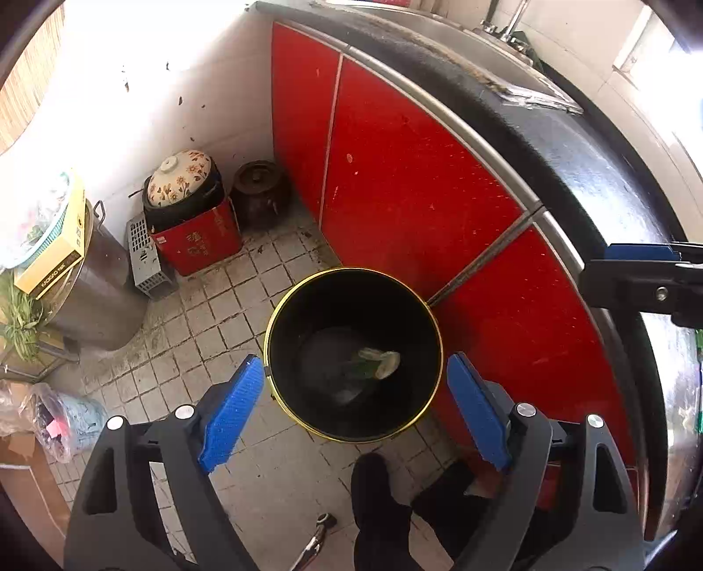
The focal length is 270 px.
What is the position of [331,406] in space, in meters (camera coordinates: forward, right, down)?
(0.477, -0.041, 0.229)

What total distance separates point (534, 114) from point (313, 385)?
0.56m

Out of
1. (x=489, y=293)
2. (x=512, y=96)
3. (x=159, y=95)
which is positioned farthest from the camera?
(x=159, y=95)

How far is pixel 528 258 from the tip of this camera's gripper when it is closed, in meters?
0.23

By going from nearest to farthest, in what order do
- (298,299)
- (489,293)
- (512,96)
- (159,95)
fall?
(512,96)
(489,293)
(298,299)
(159,95)

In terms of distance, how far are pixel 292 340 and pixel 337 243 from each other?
1.224 feet

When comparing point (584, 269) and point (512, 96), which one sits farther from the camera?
point (512, 96)

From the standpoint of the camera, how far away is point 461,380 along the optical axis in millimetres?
93

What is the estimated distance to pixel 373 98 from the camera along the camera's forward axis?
33.6 cm

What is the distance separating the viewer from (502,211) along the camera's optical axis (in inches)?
9.97

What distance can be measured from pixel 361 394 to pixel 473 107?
0.49m

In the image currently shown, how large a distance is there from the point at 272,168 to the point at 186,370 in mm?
745

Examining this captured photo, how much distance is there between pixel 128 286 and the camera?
0.65 metres

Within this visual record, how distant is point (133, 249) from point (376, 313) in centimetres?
84.5

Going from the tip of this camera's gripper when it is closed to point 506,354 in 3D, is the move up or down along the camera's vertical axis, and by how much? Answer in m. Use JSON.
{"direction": "down", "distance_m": 0.066}

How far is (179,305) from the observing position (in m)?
0.81

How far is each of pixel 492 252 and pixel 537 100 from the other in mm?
219

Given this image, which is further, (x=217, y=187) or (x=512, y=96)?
(x=217, y=187)

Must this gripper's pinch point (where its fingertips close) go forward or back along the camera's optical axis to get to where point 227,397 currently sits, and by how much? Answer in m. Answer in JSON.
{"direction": "back", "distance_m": 0.051}

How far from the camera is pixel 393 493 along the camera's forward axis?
66.7 centimetres

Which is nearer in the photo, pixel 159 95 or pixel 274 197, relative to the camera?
pixel 159 95

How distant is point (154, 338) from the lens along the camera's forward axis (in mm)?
741

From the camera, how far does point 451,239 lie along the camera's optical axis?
35.4 centimetres

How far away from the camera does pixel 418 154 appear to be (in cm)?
32.7

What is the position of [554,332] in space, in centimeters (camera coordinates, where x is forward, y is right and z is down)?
(24.6, 23.4, 5.4)

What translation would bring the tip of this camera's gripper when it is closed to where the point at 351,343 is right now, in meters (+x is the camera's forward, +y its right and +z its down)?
(0.407, -0.003, 0.082)

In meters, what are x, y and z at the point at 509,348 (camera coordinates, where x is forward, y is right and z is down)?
(0.330, 0.224, 0.090)
